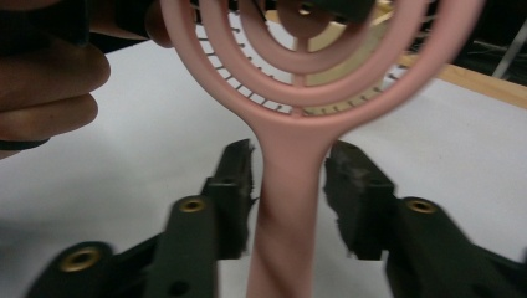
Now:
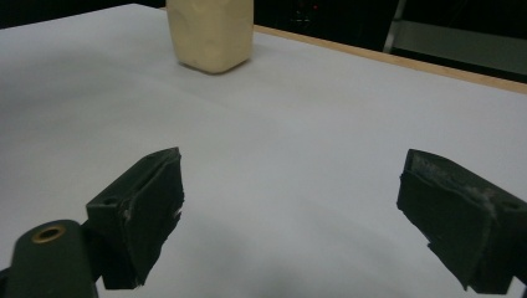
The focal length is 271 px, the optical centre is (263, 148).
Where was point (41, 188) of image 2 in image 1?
hidden
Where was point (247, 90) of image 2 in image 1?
[375, 155]
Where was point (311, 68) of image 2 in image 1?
[451, 125]
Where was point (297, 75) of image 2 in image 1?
[434, 135]
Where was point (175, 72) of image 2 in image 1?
hidden
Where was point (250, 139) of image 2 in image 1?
hidden
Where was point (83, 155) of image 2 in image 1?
hidden
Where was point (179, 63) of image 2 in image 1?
hidden
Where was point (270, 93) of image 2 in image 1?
[403, 164]
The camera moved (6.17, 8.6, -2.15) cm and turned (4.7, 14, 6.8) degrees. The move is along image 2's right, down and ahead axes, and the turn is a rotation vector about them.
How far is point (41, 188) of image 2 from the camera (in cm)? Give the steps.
In image 1: hidden, so can't triangulate
Estimated depth ≈ 18.7 cm
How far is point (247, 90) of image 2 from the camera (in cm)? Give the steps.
In image 1: (375, 155)
Lens distortion: small
Without the rotation = (375, 155) rotated by (-4.7, -14, -6.8) degrees = (305, 167)
Disparity in y = 167 - 90 = 77 px
Pixels from centre = 167 - 148 = 19 px
Depth = (focal length · move down - pixels from centre · move ahead) / disparity = (271 · 8.6 - 19 · (-2.15)) / 77 = (2330.6 - (-40.85)) / 77 = 2371.45 / 77 = 30.8 cm
